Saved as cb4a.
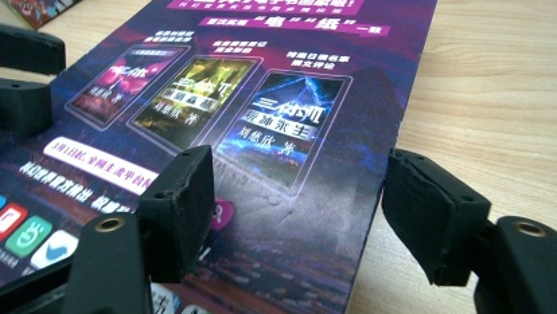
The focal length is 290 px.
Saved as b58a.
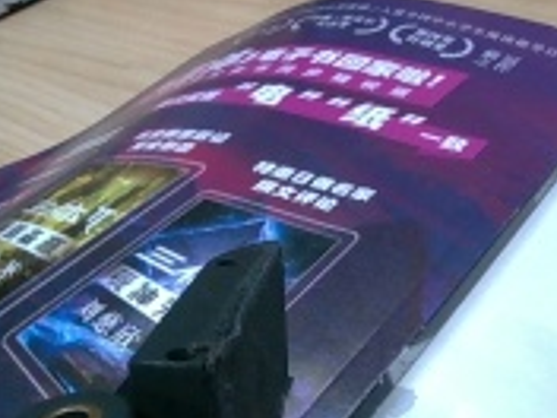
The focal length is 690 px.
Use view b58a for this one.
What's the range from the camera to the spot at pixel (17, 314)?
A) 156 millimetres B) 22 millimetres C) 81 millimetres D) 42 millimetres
A)
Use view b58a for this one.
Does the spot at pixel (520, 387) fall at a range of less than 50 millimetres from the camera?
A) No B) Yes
A)
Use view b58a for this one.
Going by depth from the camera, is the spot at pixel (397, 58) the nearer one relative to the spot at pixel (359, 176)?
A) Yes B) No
B)
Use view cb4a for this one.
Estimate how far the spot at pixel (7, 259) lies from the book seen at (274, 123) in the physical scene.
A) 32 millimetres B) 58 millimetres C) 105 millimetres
C)
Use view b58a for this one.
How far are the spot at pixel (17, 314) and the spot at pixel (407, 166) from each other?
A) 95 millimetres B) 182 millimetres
A)
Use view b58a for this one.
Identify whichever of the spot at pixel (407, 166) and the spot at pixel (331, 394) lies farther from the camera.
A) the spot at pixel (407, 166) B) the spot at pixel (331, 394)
A)
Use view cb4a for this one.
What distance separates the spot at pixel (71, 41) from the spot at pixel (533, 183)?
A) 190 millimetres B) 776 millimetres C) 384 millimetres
C)
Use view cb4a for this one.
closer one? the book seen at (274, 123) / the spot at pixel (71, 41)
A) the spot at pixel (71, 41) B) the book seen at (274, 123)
B)
